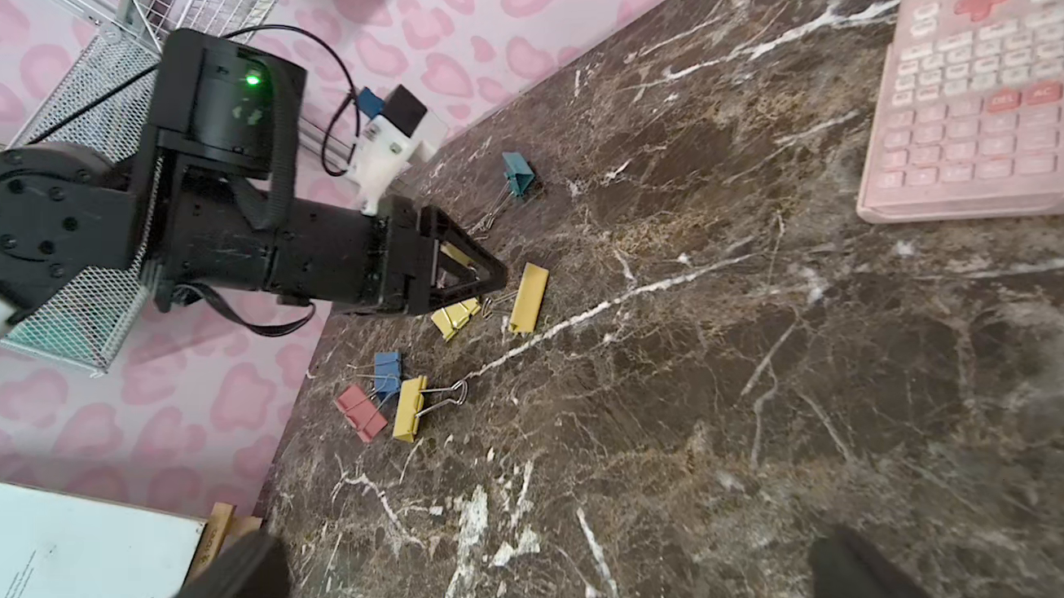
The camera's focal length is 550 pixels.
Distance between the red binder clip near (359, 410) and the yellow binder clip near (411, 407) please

approx. 77mm

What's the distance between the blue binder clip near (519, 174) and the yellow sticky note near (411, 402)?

approx. 223mm

